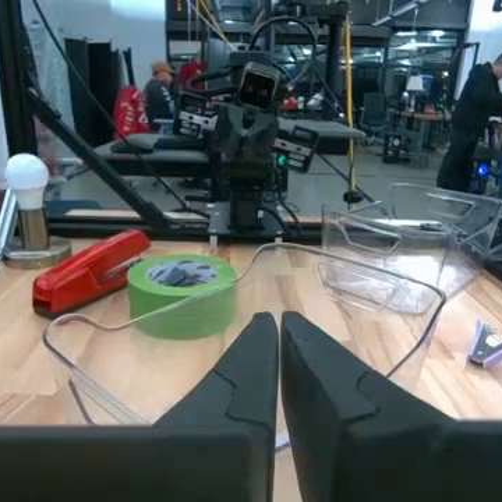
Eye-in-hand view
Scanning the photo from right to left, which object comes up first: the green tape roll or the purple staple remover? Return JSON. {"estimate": "the purple staple remover"}
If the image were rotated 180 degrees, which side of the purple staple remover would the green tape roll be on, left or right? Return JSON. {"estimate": "right"}
